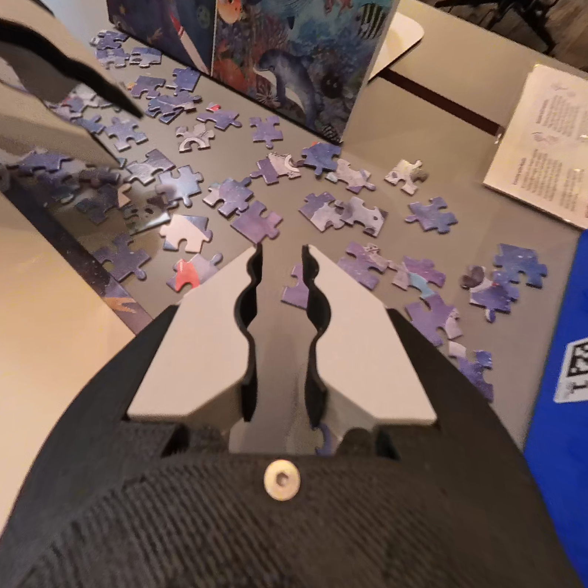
Depth to the surface at <147, 290>, please. Measure in centimeters. Roughly is fine.

20

Please compare the surface at <306, 288> and the printed sheet at <562, 150> and say which is nearer to the camera.

surface at <306, 288>

Which is closer to where the photo was taken from, the tray at <83, 253> or the surface at <211, 359>?

surface at <211, 359>

